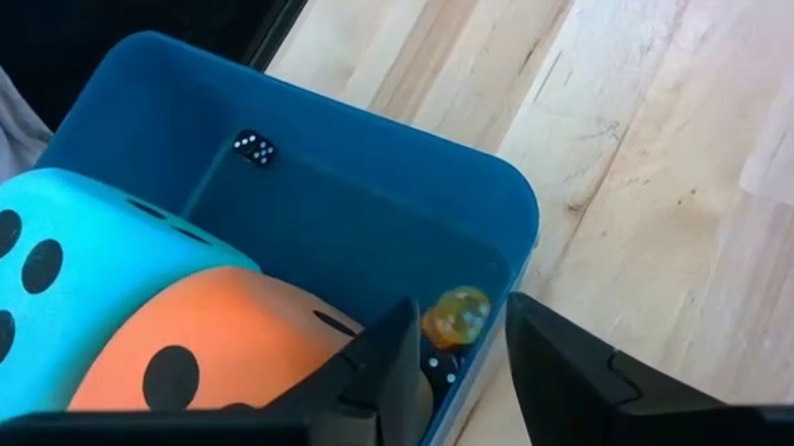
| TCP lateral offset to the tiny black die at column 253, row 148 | Left by 0.096 m |
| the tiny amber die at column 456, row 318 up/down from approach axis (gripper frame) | Down by 0.029 m |
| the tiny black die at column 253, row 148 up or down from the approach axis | Up |
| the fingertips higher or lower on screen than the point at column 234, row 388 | Higher |
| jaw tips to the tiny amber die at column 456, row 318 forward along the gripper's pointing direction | 0.052 m |
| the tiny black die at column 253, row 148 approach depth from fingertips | 0.122 m |
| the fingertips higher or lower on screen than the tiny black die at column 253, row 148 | Lower |
